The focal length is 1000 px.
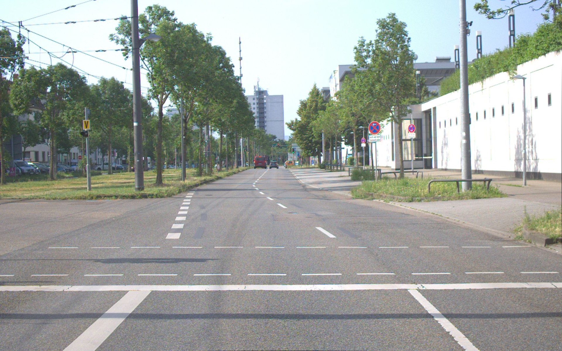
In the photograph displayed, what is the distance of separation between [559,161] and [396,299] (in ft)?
120

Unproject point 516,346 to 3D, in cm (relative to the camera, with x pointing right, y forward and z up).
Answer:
(195, 823, -143)

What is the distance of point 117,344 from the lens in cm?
832

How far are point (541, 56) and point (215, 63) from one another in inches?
623

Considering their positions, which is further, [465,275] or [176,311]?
[465,275]

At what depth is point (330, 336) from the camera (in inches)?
342

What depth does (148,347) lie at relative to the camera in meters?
8.13

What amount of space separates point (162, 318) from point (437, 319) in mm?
2635

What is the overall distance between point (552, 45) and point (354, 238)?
97.9ft

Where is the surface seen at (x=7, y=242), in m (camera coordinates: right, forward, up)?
(-4.97, 18.38, -1.29)

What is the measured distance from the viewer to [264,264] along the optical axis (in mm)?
14609

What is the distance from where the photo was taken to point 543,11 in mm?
19289

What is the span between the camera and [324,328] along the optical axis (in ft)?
30.3

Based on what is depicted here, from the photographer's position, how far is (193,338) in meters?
8.53

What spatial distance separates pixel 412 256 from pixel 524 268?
7.43ft

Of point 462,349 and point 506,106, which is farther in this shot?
point 506,106

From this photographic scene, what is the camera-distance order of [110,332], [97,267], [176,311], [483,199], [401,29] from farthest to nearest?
[401,29]
[483,199]
[97,267]
[176,311]
[110,332]

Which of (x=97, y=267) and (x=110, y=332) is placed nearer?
(x=110, y=332)

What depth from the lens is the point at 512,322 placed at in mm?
9470

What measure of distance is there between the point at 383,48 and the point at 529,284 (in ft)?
125

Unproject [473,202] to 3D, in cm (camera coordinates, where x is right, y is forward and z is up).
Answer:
(621, 3198, -97)

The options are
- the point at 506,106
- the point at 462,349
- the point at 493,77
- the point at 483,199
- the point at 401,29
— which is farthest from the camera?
the point at 493,77

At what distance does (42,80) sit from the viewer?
7369 cm
